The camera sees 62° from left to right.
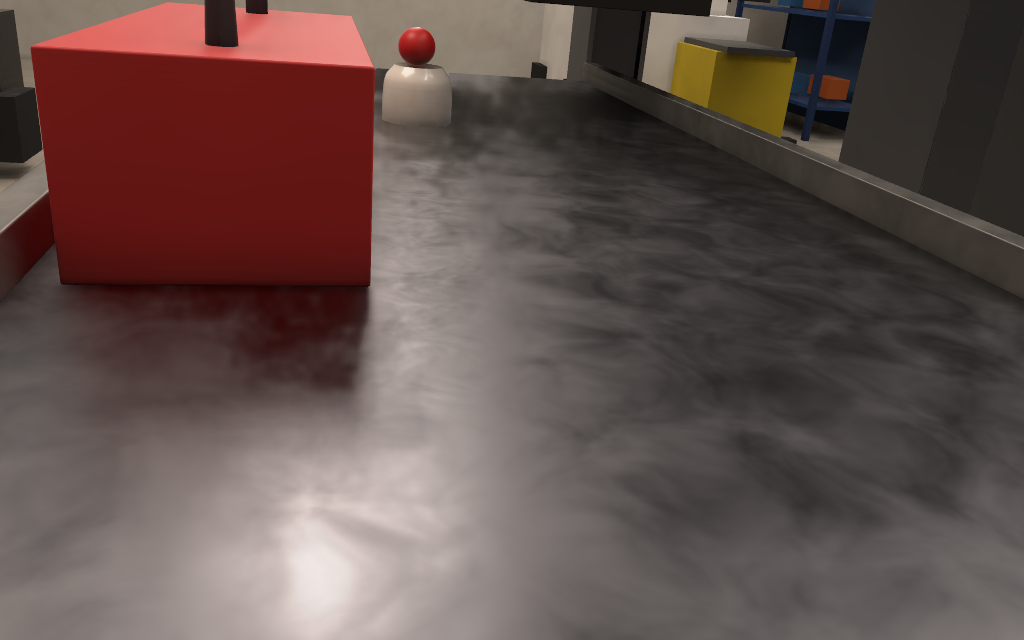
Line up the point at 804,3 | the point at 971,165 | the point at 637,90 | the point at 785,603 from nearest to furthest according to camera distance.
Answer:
the point at 785,603 < the point at 637,90 < the point at 971,165 < the point at 804,3

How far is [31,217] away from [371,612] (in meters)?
0.424

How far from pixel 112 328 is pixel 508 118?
0.911 metres

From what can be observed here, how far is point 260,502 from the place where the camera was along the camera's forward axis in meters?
0.355

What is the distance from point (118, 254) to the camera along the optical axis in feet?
1.810

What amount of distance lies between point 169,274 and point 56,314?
7.6 cm

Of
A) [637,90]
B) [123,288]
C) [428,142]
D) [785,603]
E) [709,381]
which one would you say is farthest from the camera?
[637,90]

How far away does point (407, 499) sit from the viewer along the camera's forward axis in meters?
0.365

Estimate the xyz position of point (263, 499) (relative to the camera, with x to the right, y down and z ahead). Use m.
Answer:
(-0.105, 0.076, 0.357)

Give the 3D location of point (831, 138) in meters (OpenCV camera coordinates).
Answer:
(2.712, -1.540, 7.192)

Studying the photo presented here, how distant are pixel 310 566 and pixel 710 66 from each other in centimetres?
594.7

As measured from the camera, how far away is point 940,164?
72.15 inches

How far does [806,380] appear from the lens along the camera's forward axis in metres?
0.513

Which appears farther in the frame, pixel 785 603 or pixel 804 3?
pixel 804 3

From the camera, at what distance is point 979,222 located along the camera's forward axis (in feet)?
2.496

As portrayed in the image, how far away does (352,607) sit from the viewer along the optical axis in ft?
0.991

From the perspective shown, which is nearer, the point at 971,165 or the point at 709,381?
the point at 709,381

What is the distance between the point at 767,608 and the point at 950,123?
1783 millimetres

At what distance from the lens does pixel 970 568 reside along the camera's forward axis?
0.353 m

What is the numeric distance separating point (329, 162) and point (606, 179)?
0.484 m

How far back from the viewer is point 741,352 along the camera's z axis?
0.544 m

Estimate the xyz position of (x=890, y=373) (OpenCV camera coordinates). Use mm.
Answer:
(238, 34, 533)

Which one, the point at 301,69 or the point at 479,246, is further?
the point at 479,246
